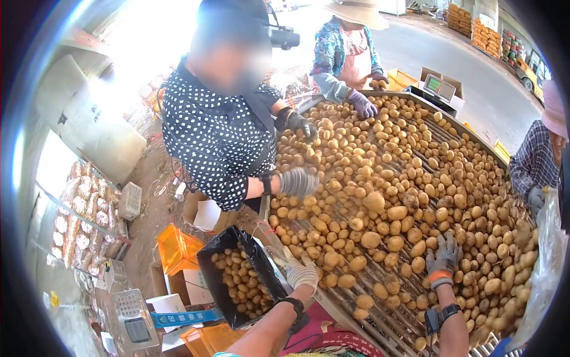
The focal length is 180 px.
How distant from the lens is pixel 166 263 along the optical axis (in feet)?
2.883

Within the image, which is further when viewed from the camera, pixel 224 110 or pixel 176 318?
pixel 176 318

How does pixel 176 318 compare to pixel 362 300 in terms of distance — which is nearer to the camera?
pixel 362 300

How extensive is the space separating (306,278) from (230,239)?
48.0 centimetres

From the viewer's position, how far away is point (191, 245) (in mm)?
1196

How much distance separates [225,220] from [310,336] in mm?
1209

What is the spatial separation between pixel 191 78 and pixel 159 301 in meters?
1.362

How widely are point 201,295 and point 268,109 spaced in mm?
1479

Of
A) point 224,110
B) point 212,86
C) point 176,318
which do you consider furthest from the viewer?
point 176,318

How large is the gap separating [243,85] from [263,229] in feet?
1.532

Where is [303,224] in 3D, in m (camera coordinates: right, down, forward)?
(0.032, 0.130, 0.665)

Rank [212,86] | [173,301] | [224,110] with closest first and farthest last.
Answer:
[212,86] < [224,110] < [173,301]

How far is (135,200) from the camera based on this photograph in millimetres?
2069

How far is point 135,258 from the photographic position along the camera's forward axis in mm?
1771

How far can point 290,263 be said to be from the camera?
51.3 cm

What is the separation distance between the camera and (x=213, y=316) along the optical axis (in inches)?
31.70

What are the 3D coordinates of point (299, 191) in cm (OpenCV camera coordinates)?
(1.5, 0.7, 55.9)

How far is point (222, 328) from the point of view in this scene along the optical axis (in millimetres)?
968

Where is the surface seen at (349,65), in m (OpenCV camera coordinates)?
(0.268, -0.607, 0.716)

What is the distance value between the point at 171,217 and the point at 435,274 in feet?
7.807

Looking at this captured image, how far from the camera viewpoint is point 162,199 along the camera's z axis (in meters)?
2.045

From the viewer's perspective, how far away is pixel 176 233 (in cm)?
95.5
